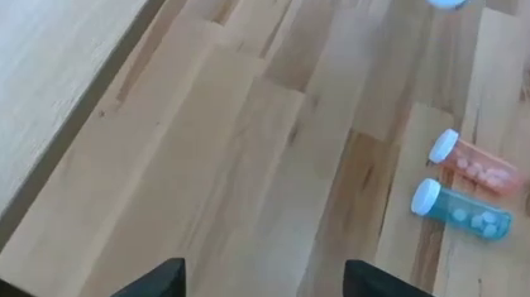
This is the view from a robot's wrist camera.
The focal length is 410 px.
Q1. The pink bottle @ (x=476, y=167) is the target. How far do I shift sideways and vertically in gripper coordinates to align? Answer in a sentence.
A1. It's 6.9 inches to the right and 0.9 inches down.

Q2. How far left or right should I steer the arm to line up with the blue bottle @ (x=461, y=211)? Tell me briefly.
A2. Something like 6.0 inches to the right.

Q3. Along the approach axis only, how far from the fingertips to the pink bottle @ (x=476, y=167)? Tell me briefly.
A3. Around 8.3 inches to go.

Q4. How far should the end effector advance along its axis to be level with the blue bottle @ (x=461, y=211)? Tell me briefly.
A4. 7.0 inches forward.

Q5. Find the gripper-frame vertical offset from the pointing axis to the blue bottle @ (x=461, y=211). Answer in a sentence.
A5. You'd move 1.8 inches down.

